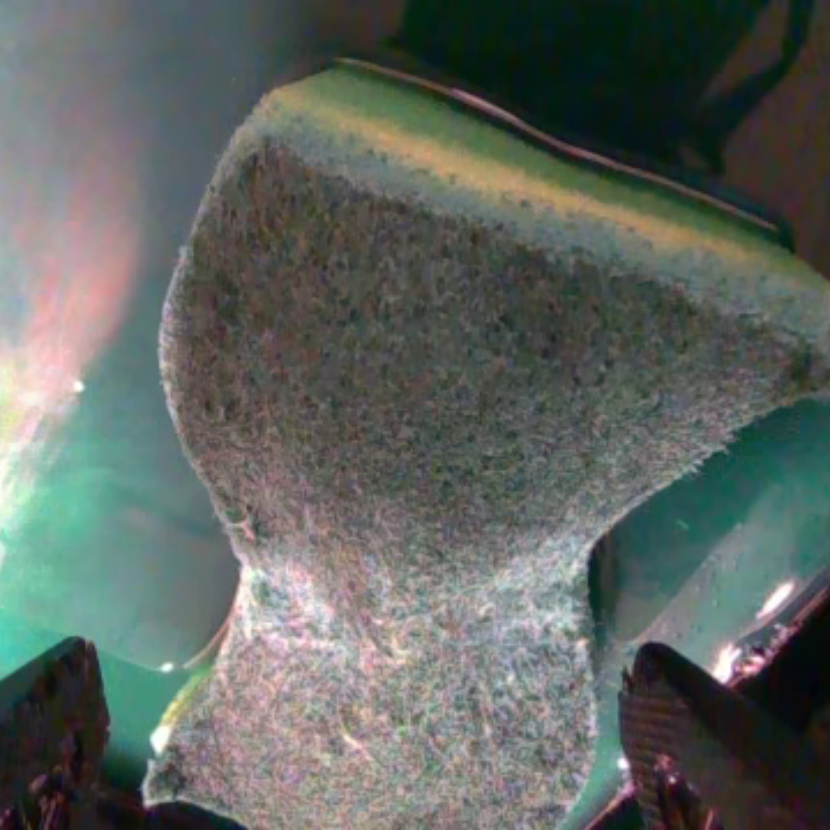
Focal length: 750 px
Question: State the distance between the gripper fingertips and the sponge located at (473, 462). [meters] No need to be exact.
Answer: 0.04

